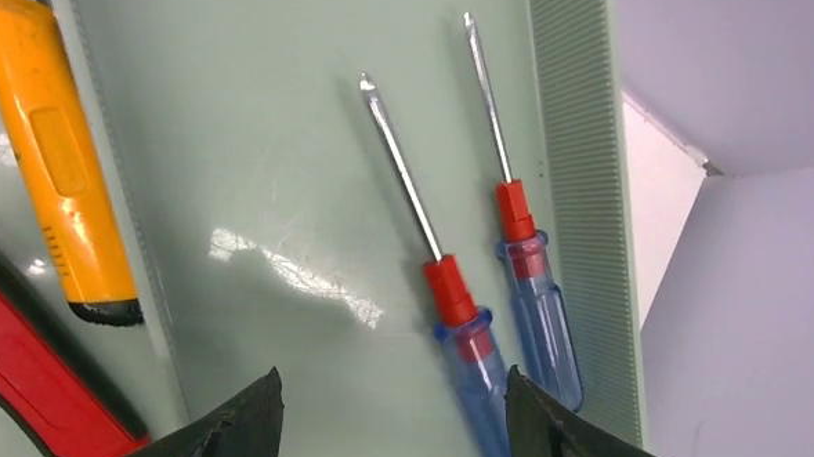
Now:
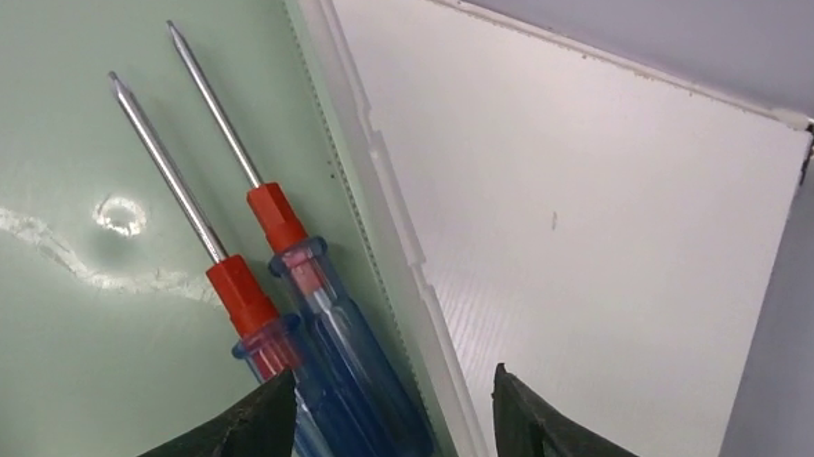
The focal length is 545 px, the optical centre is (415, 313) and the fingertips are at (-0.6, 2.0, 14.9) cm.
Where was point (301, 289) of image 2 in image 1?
[529, 274]
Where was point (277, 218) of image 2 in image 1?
[523, 211]
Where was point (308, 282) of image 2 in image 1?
[536, 269]
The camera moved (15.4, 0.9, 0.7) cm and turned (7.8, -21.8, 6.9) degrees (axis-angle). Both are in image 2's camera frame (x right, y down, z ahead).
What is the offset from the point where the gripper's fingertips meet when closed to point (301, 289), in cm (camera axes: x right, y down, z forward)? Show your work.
Match in image 1: (529, 274)
Lens distortion: small
With the camera's turn undone = (529, 274) rotated by (-7.8, 21.8, -6.9) degrees = (774, 319)
Disparity in x = 774 - 301 = 473 px
Pixels from centre = 774 - 415 = 359 px
Depth = (focal length * move right - pixels from centre * move ahead) / disparity = (545 * 15.4 - 359 * 0.7) / 473 = (8393 - 251.3) / 473 = 8141.7 / 473 = 17.2 cm
Right of the camera = (x - centre x) * depth / focal length = (301 - 415) * 17.2 / 545 = -3.6 cm
Down from the camera = (y - centre y) * depth / focal length = (289 - 313) * 17.2 / 545 = -0.8 cm
From the fingertips = (right, down, depth) - fingertips = (-3.6, -0.8, 17.2) - (-0.6, 2.0, 14.9) = (-3.0, -2.8, 2.3) cm
Is that point where the fingertips would close? no
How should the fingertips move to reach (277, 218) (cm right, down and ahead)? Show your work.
Match in image 1: (523, 211)
Lens distortion: small
With the camera's turn undone = (523, 211) rotated by (-7.8, 21.8, -6.9) degrees = (752, 249)
Disparity in x = 752 - 277 = 475 px
Pixels from centre = 752 - 415 = 337 px
Depth = (focal length * move right - pixels from centre * move ahead) / disparity = (545 * 15.4 - 337 * 0.7) / 475 = (8393 - 235.9) / 475 = 8157.1 / 475 = 17.2 cm
Right of the camera = (x - centre x) * depth / focal length = (277 - 415) * 17.2 / 545 = -4.4 cm
Down from the camera = (y - centre y) * depth / focal length = (218 - 313) * 17.2 / 545 = -3.0 cm
From the fingertips = (right, down, depth) - fingertips = (-4.4, -3.0, 17.2) - (-0.6, 2.0, 14.9) = (-3.8, -5.0, 2.3) cm
Is that point where the fingertips would close? no
